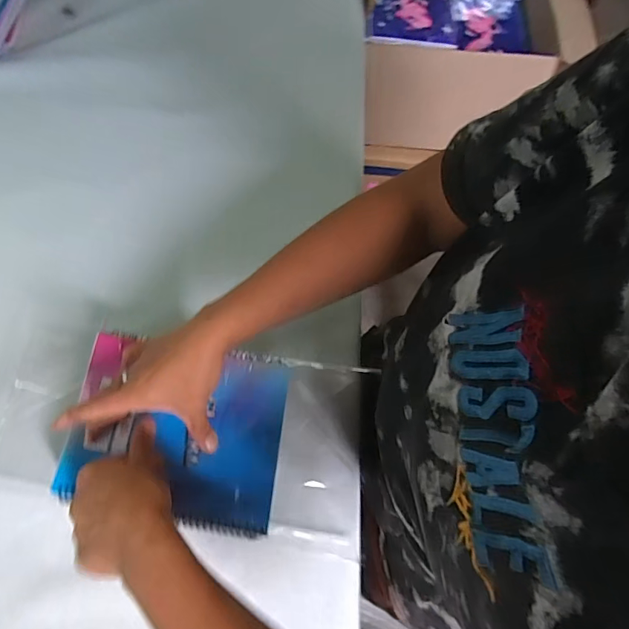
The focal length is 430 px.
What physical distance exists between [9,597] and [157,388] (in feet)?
0.868

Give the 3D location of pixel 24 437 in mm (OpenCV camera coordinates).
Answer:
(-306, 127, 425)

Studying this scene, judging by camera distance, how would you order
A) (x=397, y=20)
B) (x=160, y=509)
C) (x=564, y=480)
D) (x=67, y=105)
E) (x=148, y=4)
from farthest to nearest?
(x=397, y=20), (x=148, y=4), (x=67, y=105), (x=160, y=509), (x=564, y=480)

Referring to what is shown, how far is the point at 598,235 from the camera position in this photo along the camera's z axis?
0.214 metres

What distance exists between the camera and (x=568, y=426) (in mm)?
223

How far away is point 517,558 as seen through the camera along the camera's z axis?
23.4 centimetres

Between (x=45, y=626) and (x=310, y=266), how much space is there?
41.1cm

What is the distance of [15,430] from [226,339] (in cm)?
27.3

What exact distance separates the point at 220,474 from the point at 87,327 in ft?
0.736

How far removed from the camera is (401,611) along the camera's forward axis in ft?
1.626

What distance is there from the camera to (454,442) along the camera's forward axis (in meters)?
0.284

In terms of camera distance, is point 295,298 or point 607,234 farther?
point 295,298

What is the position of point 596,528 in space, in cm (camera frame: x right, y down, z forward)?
(10.5, 8.0, 19.5)

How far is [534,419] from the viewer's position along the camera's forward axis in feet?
0.781

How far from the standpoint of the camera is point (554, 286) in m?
0.231

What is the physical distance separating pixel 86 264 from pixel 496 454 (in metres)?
0.472

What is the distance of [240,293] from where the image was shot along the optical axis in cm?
35.8

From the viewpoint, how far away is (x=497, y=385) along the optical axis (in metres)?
0.254

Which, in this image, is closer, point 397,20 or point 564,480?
point 564,480

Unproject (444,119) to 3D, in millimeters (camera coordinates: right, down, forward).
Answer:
(230, -364, 793)

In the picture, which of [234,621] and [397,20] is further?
[397,20]

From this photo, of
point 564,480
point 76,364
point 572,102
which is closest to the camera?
point 564,480

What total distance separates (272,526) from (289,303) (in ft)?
0.785
